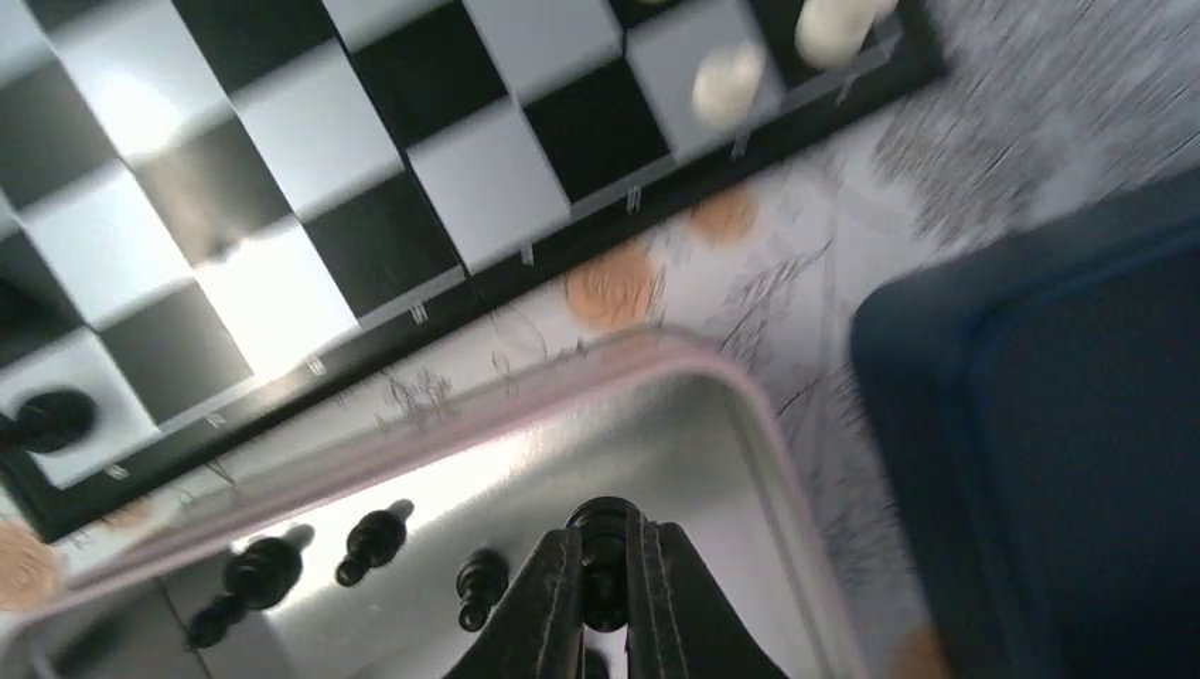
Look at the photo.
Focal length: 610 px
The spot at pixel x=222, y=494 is 0.000 meters above the table.
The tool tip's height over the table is 0.092 meters.
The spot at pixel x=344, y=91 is 0.016 meters above the table.
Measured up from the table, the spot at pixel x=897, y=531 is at 0.000 meters.
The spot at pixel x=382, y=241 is 0.016 meters above the table.
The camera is 0.181 meters above the table.
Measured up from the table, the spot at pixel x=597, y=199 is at 0.016 meters.
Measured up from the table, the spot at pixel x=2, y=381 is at 0.017 meters.
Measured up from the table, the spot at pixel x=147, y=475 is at 0.017 meters.
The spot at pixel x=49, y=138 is 0.017 meters above the table.
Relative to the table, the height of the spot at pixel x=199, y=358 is 0.016 meters.
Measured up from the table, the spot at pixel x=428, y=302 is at 0.016 meters.
